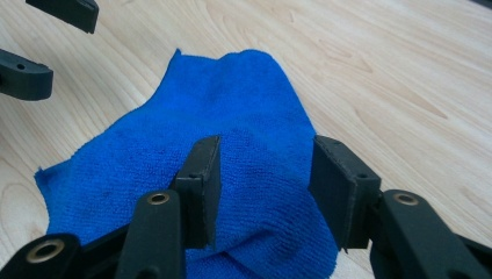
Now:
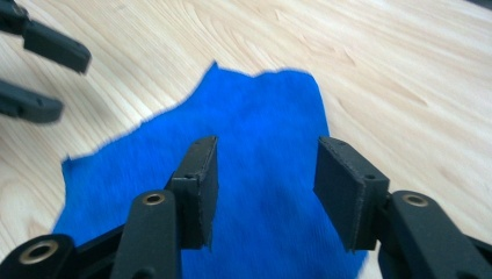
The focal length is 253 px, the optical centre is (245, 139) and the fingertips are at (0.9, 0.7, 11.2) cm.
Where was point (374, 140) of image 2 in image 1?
[392, 154]
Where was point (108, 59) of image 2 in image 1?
[115, 56]
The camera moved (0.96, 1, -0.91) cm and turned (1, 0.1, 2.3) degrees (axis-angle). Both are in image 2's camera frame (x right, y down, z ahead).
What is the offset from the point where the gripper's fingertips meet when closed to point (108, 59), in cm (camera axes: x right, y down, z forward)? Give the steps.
Match in image 1: (115, 56)
Lens distortion: small
Corrected for the turn = (115, 56) rotated by (-1, -0.1, -2.3) degrees = (112, 66)
Shift in y = 66 - 59 = 7 px, too small to triangulate
Depth by eye: about 24.9 cm
Right of the camera = (x - centre x) * depth / focal length = (108 - 245) * 24.9 / 253 = -13.5 cm
Down from the camera = (y - centre y) * depth / focal length = (59 - 139) * 24.9 / 253 = -7.9 cm
Offset = (right, down, depth) - fingertips = (-13.5, -7.9, 24.9) - (0.9, 0.7, 11.2) = (-14.4, -8.6, 13.7) cm
Would closing now pinch that exact spot? no
